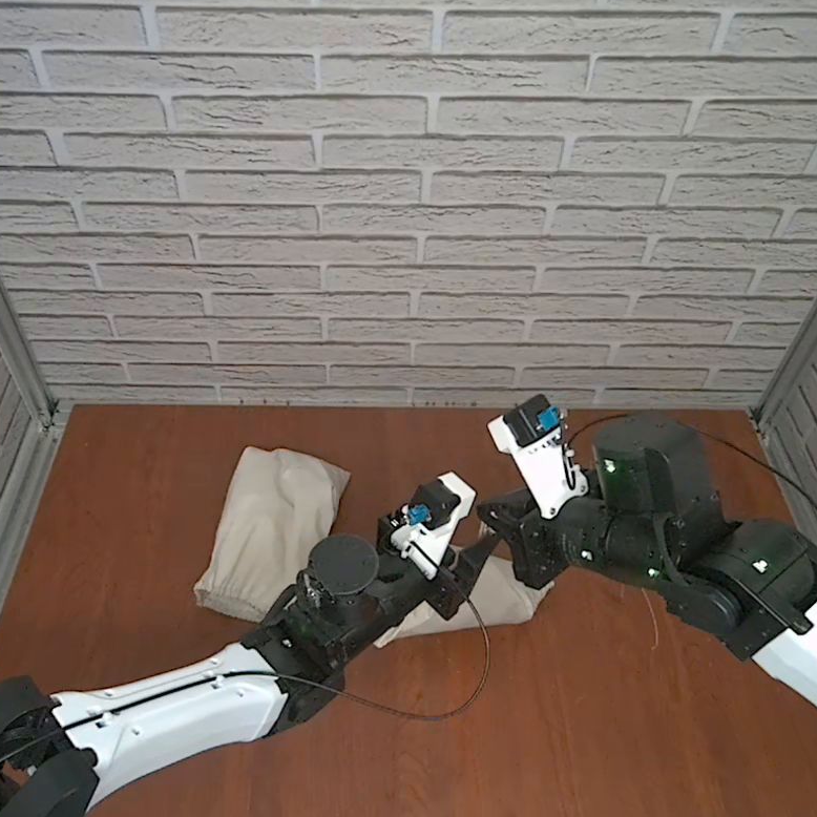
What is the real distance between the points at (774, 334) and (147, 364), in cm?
97.1
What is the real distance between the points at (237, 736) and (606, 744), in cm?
50.6
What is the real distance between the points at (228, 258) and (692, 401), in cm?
77.9
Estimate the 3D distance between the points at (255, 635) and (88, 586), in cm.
48.4
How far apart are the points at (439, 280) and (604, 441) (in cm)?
61.9
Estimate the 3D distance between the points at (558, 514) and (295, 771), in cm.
46.9
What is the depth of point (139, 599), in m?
1.00
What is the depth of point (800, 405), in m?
1.19
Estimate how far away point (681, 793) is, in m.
0.86
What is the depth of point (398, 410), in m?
1.25
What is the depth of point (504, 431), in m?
0.61
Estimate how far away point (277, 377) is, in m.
1.23
